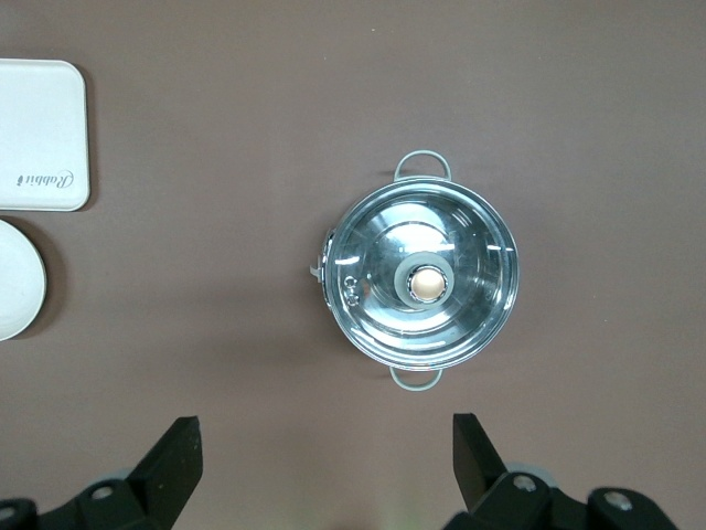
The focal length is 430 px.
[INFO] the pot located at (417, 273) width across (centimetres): 24.7
